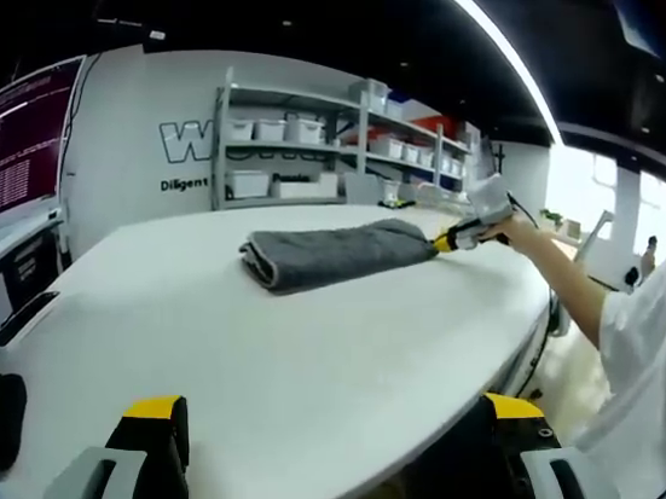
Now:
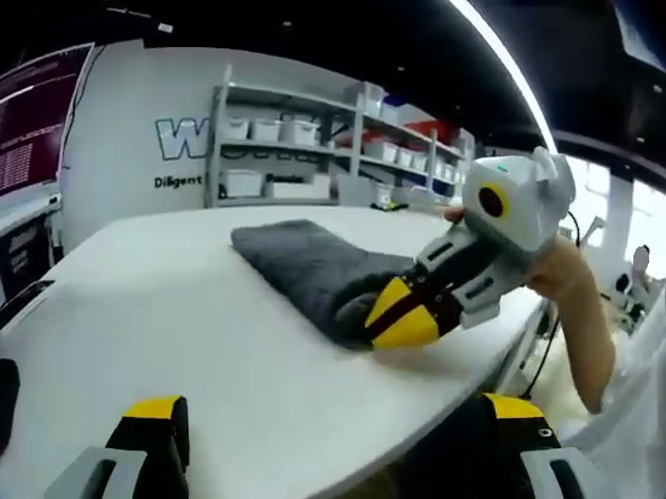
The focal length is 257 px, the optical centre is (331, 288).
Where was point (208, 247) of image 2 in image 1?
[211, 252]
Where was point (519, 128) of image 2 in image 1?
[524, 121]
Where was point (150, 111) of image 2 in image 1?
[153, 116]
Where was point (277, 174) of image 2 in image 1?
[283, 174]
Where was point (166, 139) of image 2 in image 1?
[170, 142]
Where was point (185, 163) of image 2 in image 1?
[191, 166]
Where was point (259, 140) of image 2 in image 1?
[263, 141]
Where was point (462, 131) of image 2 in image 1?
[467, 125]
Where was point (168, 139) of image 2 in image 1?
[173, 142]
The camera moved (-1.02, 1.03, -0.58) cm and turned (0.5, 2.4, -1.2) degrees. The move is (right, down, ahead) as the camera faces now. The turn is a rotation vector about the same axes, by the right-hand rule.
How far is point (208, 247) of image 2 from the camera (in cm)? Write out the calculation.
Same point in image 1: (211, 252)
Lens distortion: too large to triangulate
Estimated depth ≈ 43.6 cm
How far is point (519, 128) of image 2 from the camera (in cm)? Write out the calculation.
Same point in image 1: (524, 121)
Lens distortion: too large to triangulate
Estimated depth ≈ 372.2 cm
